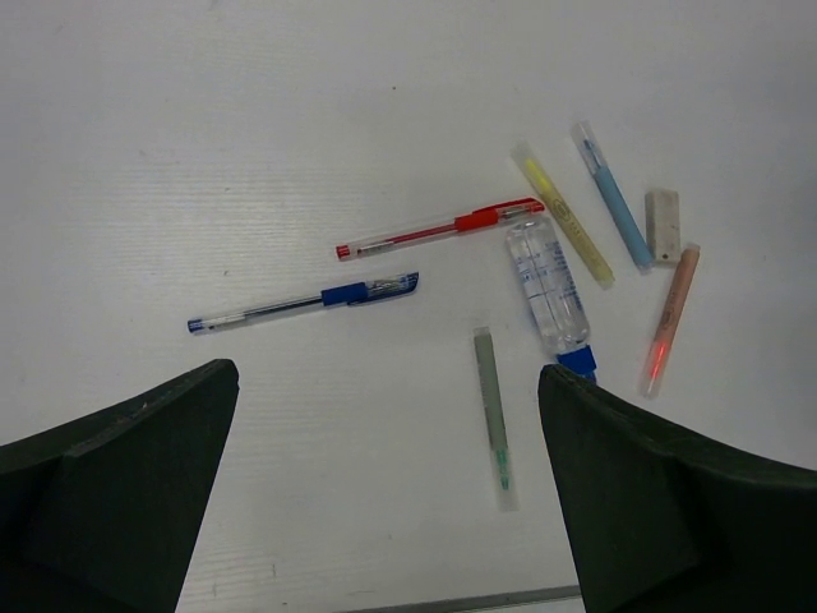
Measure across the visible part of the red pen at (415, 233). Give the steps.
Actual size: about 14.8 cm
Opposite edges: (337, 252), (541, 204)
Apparent size = sqrt((541 - 337)^2 + (252 - 204)^2) = 210 px
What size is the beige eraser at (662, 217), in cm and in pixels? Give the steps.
Actual size: about 5.5 cm
Opposite edges: (661, 189), (664, 261)
Apparent size = sqrt((664 - 661)^2 + (261 - 189)^2) = 72 px
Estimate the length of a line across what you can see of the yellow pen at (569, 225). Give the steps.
Actual size: about 12.2 cm
Opposite edges: (517, 146), (610, 286)
Apparent size = sqrt((610 - 517)^2 + (286 - 146)^2) = 168 px
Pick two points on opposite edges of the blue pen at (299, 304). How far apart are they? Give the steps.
Actual size: about 14.7 cm
Opposite edges: (188, 324), (417, 283)
Apparent size = sqrt((417 - 188)^2 + (324 - 283)^2) = 233 px
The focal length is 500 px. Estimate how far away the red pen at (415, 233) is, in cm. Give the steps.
Distance = focal length * actual size / apparent size = 500 * 14.8 / 210 = 35.2 cm
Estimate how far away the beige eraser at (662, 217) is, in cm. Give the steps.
Distance = focal length * actual size / apparent size = 500 * 5.5 / 72 = 38.2 cm
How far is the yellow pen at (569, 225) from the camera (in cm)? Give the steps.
Distance = focal length * actual size / apparent size = 500 * 12.2 / 168 = 36.3 cm
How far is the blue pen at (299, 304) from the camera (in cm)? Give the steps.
Distance = focal length * actual size / apparent size = 500 * 14.7 / 233 = 31.5 cm
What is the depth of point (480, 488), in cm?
32.4
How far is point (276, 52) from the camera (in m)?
0.346
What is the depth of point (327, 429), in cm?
31.5
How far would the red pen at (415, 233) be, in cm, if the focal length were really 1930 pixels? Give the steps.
Distance = focal length * actual size / apparent size = 1930 * 14.8 / 210 = 136.0 cm
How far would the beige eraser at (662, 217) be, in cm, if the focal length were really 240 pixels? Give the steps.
Distance = focal length * actual size / apparent size = 240 * 5.5 / 72 = 18.3 cm
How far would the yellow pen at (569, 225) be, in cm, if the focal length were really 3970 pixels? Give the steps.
Distance = focal length * actual size / apparent size = 3970 * 12.2 / 168 = 288.3 cm
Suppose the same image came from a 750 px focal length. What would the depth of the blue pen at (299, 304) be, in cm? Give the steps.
Distance = focal length * actual size / apparent size = 750 * 14.7 / 233 = 47.3 cm
